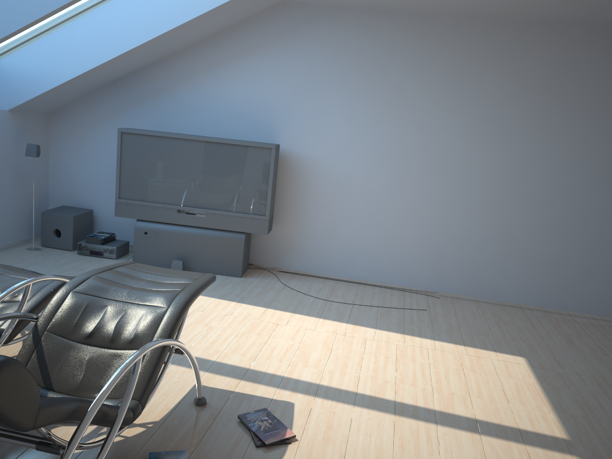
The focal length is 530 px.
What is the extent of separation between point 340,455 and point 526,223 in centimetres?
369

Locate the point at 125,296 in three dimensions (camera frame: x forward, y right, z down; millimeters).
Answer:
(2861, -973, 360)

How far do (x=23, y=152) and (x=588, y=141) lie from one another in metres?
6.02

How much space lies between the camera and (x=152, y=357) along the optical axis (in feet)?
8.31

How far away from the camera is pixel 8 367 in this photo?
1467 mm

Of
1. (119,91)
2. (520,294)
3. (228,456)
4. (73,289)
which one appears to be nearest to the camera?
(228,456)

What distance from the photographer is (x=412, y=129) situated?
5.58m

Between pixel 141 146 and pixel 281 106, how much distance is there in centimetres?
155

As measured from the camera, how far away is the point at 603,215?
5.39 metres

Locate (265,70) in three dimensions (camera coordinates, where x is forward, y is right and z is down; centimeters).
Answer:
(575, -44, -172)

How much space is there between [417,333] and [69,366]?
2.97 m

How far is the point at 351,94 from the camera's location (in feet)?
18.5

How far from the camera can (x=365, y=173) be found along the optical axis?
18.8 feet

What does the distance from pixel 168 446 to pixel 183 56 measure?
14.6 ft

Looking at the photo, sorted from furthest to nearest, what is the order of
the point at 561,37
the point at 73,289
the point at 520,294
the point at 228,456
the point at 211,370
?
the point at 520,294, the point at 561,37, the point at 211,370, the point at 73,289, the point at 228,456

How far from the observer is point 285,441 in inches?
111

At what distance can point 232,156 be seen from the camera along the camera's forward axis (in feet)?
18.1

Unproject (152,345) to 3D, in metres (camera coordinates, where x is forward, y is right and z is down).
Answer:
(2.32, -0.67, 0.51)

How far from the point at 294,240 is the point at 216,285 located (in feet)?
3.68

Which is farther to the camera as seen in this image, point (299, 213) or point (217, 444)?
point (299, 213)

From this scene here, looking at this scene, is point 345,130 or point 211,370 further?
point 345,130

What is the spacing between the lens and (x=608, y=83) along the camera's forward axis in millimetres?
5176
